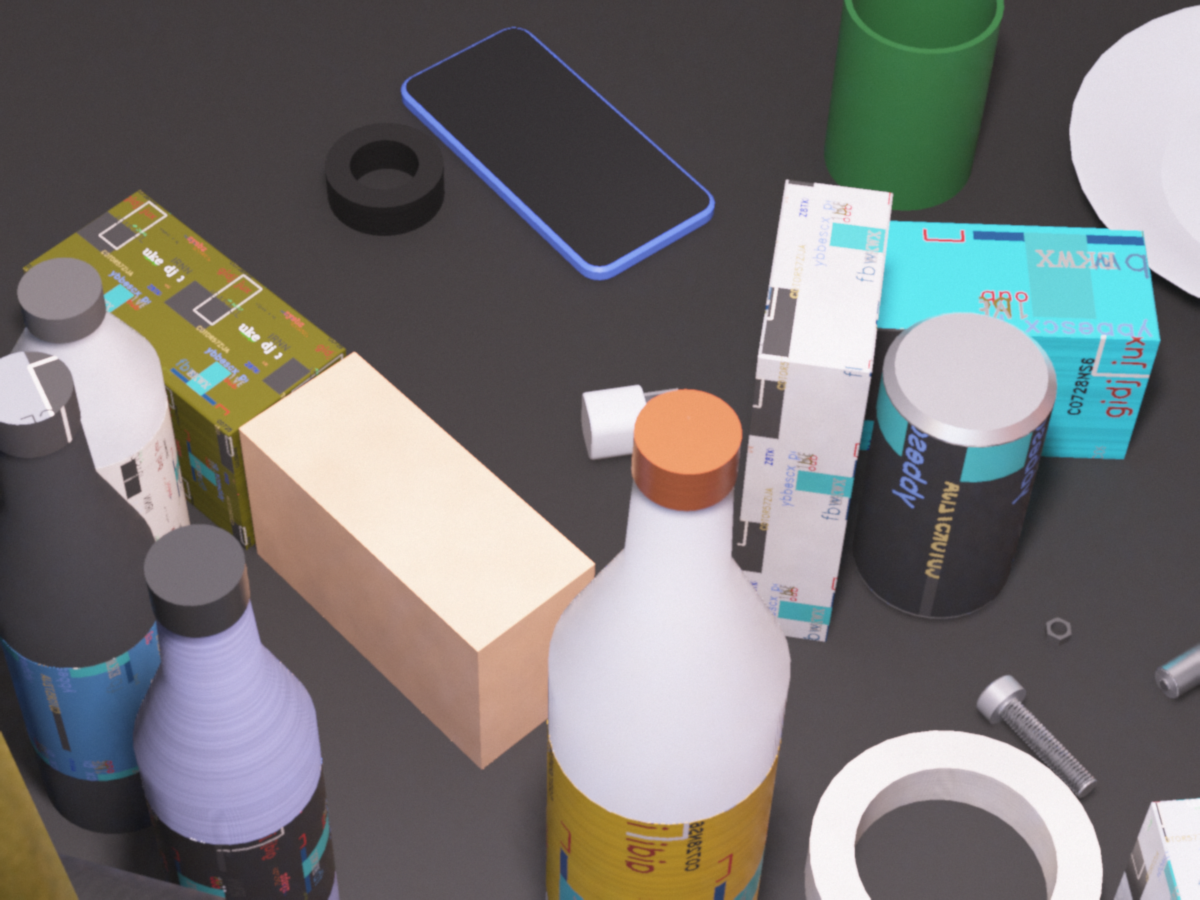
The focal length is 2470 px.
1. Please verify whether the lens is less than 24 in from the box near (811, 398).
Options: No | Yes
No
2. Judge whether pixel (604, 653) lies more than 70 in away from the camera.
Options: No | Yes
No
3. Depth reading at the charger near (612, 419)?
Options: 40.9 in | 70.9 in
40.9 in
4. Say which is more distant from the camera: the block near (412, 553) or the phone near (558, 153).
Options: the block | the phone
the phone
5. Report the depth value at pixel (124, 230).
Options: 19.6 in | 40.6 in | 9.5 in | 83.8 in
40.6 in
6. Checking: how far is pixel (935, 216) from my camera right now?
Options: 45.4 in | 161.1 in | 69.2 in | 105.6 in
45.4 in
